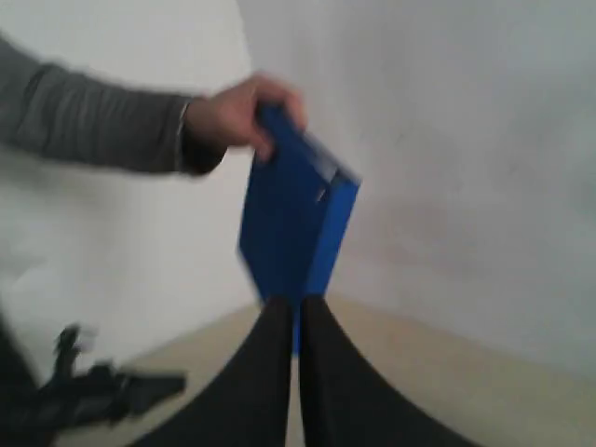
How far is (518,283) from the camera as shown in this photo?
743 mm

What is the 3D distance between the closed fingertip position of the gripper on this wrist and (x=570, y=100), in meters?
0.623

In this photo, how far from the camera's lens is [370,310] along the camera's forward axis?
105.8 centimetres

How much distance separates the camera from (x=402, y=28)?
2.523 feet

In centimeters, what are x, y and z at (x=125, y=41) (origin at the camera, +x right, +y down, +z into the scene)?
(-32.3, -30.8, 87.3)

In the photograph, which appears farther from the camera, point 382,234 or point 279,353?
point 382,234

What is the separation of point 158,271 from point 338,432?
96.7cm

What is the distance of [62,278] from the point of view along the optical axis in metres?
0.830

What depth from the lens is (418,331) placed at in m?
0.950

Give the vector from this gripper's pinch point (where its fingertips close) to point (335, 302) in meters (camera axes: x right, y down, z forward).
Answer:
(0.098, 0.212, 1.026)

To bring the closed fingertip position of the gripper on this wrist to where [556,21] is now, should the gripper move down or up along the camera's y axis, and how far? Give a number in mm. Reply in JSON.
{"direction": "up", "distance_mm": 265}

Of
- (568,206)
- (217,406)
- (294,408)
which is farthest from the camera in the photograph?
(568,206)

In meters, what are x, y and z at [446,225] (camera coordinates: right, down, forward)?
(0.265, 0.038, 0.813)

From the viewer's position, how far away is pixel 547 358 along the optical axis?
29.35 inches

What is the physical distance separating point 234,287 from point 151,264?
250 millimetres

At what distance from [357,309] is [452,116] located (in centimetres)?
53.5

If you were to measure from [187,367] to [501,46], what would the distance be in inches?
31.98

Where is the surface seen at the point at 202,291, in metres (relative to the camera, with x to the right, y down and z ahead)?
(-0.220, 0.204, 1.073)

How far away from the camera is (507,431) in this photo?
644 mm

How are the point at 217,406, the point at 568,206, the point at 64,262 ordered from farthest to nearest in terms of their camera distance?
the point at 64,262, the point at 568,206, the point at 217,406

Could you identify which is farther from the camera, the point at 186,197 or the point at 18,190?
the point at 186,197

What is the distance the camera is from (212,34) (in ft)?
3.397

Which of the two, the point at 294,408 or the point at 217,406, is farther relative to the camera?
the point at 294,408

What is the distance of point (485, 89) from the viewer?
0.687 m

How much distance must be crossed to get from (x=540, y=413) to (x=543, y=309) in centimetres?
15.2

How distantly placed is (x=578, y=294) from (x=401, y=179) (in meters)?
0.334

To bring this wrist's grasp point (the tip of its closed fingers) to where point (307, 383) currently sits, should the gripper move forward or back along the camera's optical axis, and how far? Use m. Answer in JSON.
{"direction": "back", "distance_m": 0.025}
